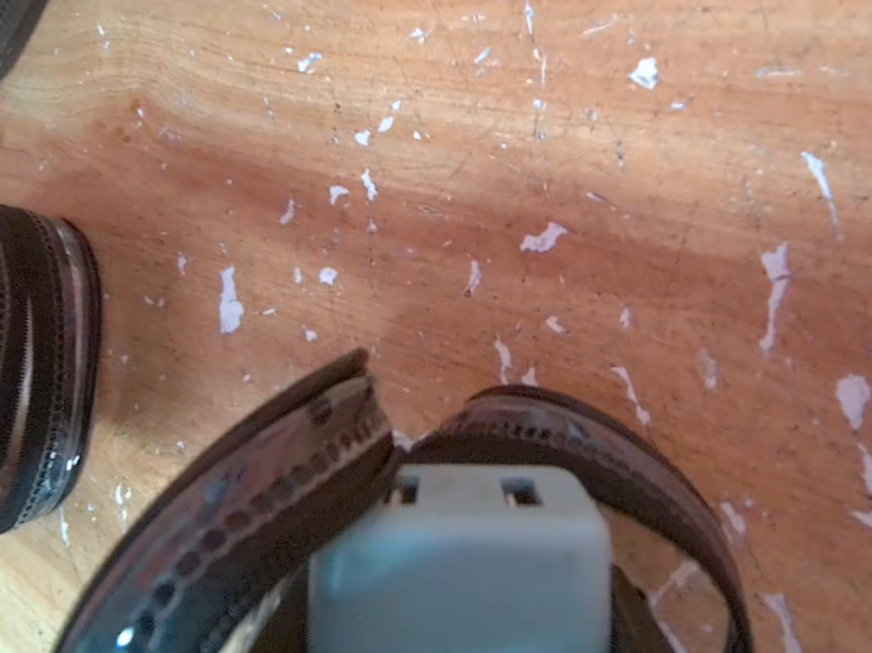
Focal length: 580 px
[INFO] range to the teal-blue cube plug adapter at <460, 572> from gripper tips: 2.6cm
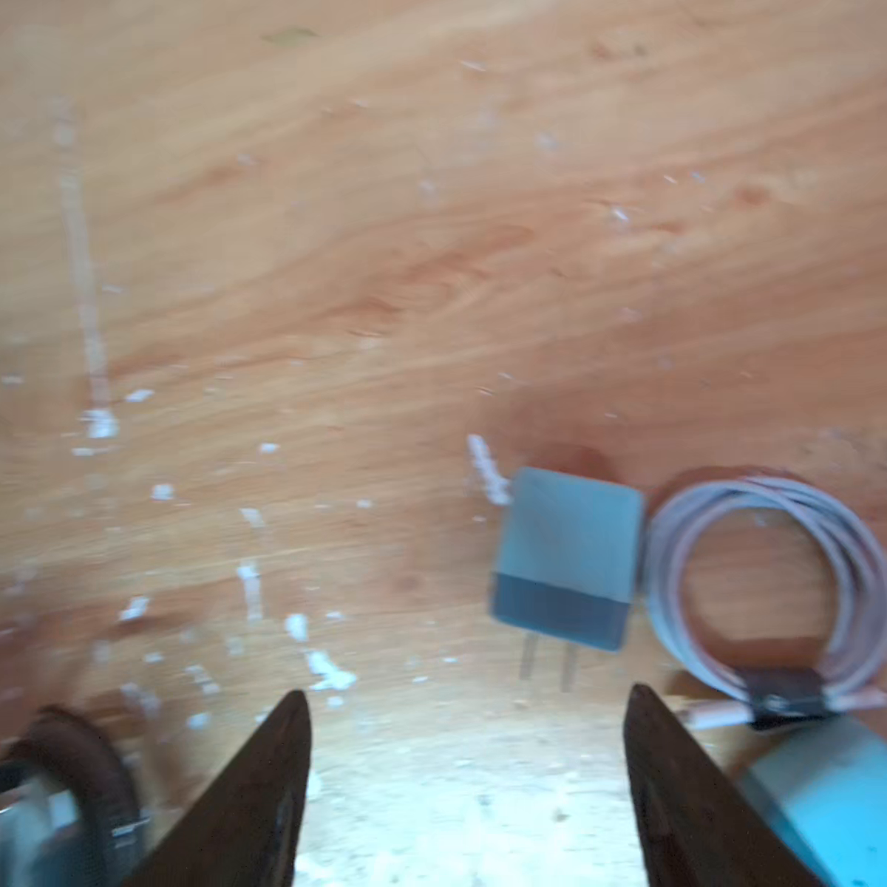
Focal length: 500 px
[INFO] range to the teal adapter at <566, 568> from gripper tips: 6.2cm
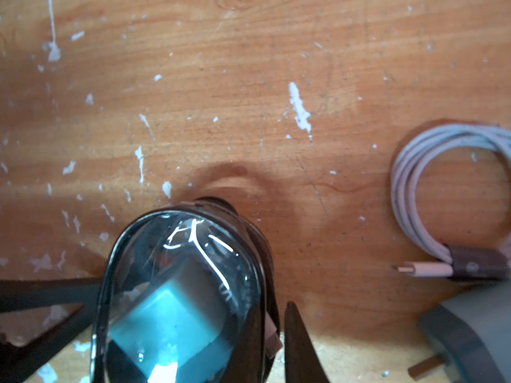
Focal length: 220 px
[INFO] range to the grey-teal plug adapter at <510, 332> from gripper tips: 9.0cm
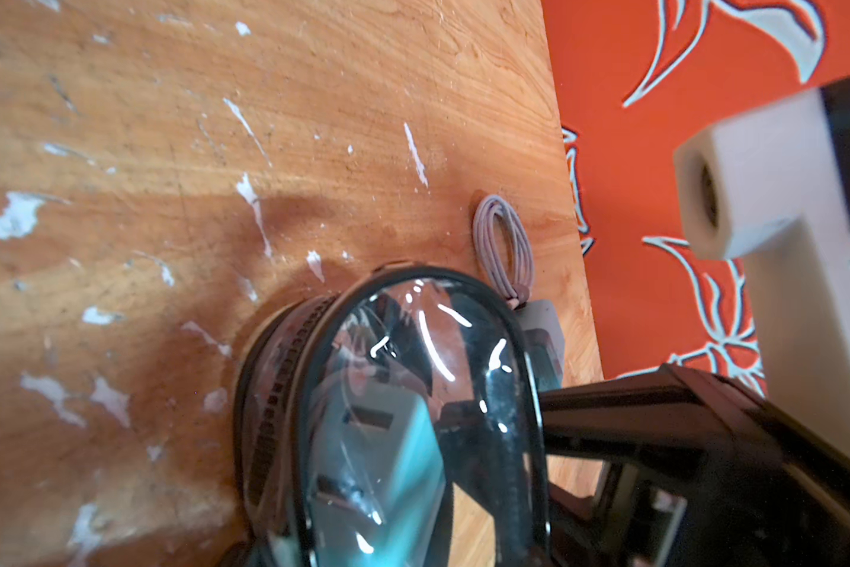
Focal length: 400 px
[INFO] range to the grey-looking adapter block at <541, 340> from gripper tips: 17.2cm
